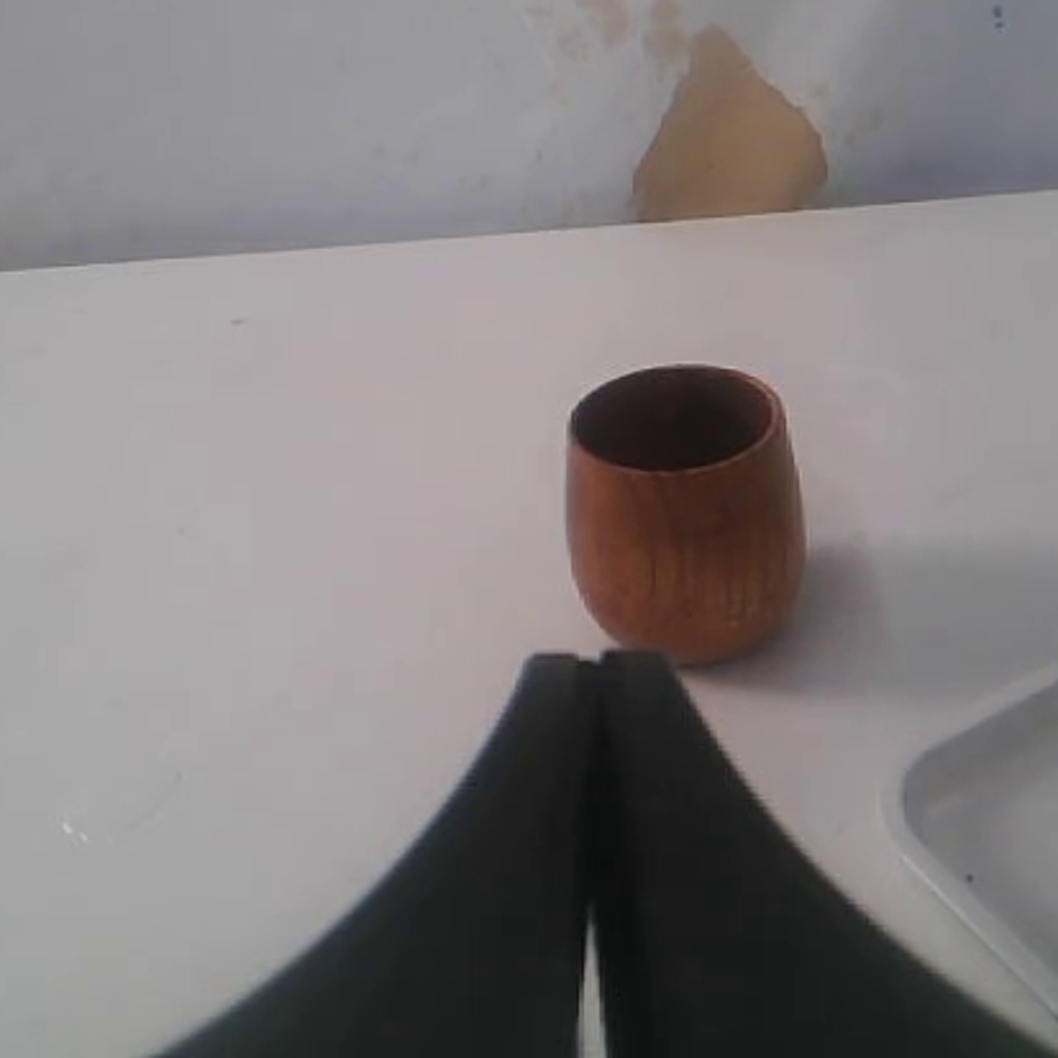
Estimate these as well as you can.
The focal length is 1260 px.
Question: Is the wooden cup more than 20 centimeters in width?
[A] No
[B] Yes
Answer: A

